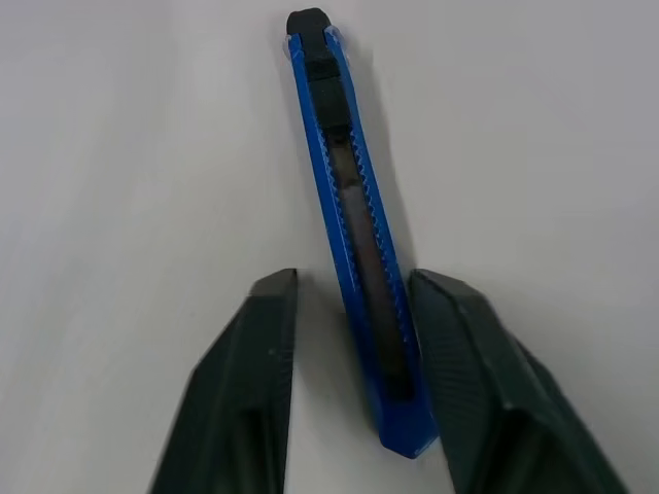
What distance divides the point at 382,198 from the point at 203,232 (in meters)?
0.05

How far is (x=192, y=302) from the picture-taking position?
0.10 meters

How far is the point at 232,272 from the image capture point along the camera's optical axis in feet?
0.34

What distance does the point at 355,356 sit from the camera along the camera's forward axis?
0.10 m

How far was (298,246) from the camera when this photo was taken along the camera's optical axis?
4.07 inches

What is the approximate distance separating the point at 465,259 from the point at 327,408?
0.05 metres

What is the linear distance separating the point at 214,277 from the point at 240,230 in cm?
1.4

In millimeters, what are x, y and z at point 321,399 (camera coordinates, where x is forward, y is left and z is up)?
(96, 2, -36)

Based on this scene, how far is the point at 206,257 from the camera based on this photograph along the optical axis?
10.7cm

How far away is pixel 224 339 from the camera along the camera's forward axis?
2.90 inches

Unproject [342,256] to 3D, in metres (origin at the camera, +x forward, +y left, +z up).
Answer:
(0.106, -0.004, -0.002)

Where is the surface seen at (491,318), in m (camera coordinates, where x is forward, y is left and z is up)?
(0.072, -0.029, -0.013)

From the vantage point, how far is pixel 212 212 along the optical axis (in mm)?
110

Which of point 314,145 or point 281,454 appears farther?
point 314,145

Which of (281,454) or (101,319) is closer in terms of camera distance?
(281,454)

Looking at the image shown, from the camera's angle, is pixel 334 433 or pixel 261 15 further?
pixel 261 15

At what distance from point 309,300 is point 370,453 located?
39 millimetres

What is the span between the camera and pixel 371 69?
0.383ft

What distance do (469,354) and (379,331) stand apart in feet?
0.11

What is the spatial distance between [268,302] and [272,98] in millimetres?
63

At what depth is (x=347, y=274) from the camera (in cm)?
10.4
